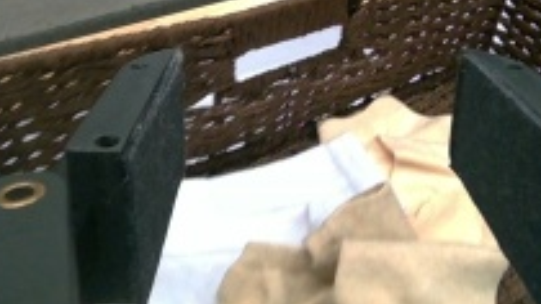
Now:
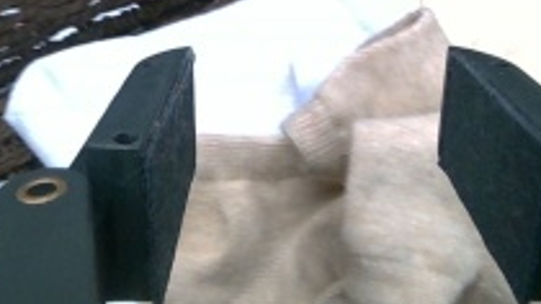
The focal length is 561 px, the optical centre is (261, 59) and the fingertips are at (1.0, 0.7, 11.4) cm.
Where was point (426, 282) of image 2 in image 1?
out of view
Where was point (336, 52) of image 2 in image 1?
[334, 200]
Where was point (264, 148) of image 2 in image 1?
[291, 251]
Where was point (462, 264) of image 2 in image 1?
out of view
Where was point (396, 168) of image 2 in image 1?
[363, 267]
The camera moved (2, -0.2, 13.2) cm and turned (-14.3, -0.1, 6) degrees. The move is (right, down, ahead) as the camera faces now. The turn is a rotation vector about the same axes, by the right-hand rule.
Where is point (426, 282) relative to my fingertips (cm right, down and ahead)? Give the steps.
Same point in image 1: out of view, so can't triangulate
Estimated depth: about 12.2 cm
Right of the camera = (x - centre x) * depth / focal length = (426 - 261) * 12.2 / 561 = 3.6 cm
Down from the camera = (y - centre y) * depth / focal length = (282 - 59) * 12.2 / 561 = 4.8 cm
From the fingertips = (right, down, depth) - fingertips = (3.6, 4.8, 12.2) - (1.0, 0.7, 11.4) = (2.6, 4.1, 0.8) cm
If I closed now, would that point be between the fingertips? no
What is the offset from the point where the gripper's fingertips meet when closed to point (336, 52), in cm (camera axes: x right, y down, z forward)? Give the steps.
Same point in image 1: (334, 200)
Lens distortion: small
Without the rotation = (334, 200) rotated by (14.3, 0.1, -6) degrees = (340, 49)
Disparity in x = 340 - 336 = 4 px, too small to triangulate
Estimated depth: about 19.7 cm
Right of the camera = (x - centre x) * depth / focal length = (336 - 261) * 19.7 / 561 = 2.6 cm
Down from the camera = (y - centre y) * depth / focal length = (52 - 59) * 19.7 / 561 = -0.2 cm
From the fingertips = (right, down, depth) - fingertips = (2.6, -0.2, 19.7) - (1.0, 0.7, 11.4) = (1.6, -0.9, 8.3) cm
If I closed now, would that point be between the fingertips? no
